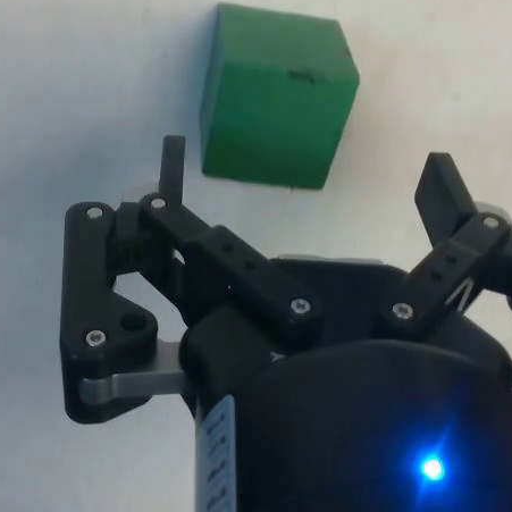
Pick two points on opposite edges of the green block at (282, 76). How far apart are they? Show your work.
Physical size ≈ 6.9 cm
Edge pixels: (266, 184), (292, 14)
Apparent size = √((292 - 266)² + (184 - 14)²) = 172 px
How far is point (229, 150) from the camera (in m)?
0.27
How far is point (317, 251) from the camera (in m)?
0.36
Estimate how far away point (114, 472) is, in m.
0.50
